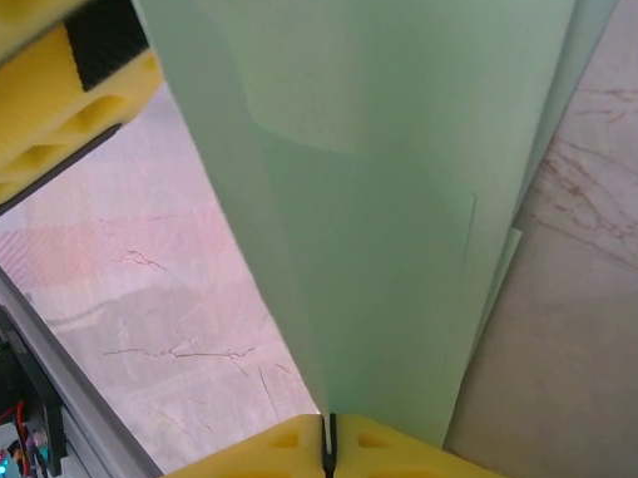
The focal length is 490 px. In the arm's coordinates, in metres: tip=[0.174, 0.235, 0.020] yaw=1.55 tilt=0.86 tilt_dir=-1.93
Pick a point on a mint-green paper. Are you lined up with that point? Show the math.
Mint-green paper: at (360, 93)
Going straight down, the gripper lands at: (378, 415)
Error right in the image: about 0.007 m (measured in the arm's xy plane; from this camera angle, the point appears left of the landing spot)
Error up in the image: about 0.062 m
Image right, in the arm's axes = (cos(yaw), sin(yaw)) = (cos(1.55), sin(1.55)) = (0.021, 1.000)
Image up, in the arm's axes = (-sin(yaw), cos(yaw)) = (-1.000, 0.021)
Move = error right * image right + error up * image up = 0.007 * (0.021, 1.000) + 0.062 * (-1.000, 0.021) = (-0.062, 0.008) m
Goal = tip + move = (0.174, 0.235) + (-0.062, 0.008) = (0.112, 0.243) m
Length of the move = sqrt((-0.062)^2 + 0.008^2) = 0.063 m
Lined up (within 0.02 m)? 0.063 >= 0.02, so no
